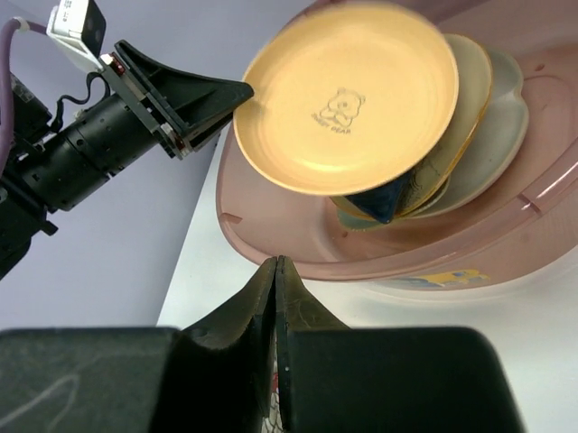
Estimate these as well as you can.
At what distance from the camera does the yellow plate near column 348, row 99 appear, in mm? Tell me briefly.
Depth: 320 mm.
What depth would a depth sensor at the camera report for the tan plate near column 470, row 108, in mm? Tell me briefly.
About 289 mm.
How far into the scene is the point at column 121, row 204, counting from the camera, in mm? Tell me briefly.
792 mm from the camera.
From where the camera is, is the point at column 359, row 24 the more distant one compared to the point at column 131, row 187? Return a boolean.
False
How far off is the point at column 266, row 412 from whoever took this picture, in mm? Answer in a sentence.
Its depth is about 81 mm.
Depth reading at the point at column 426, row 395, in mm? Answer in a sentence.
It's about 30 mm away.
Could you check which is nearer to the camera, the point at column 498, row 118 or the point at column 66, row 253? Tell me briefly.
The point at column 498, row 118, I think.
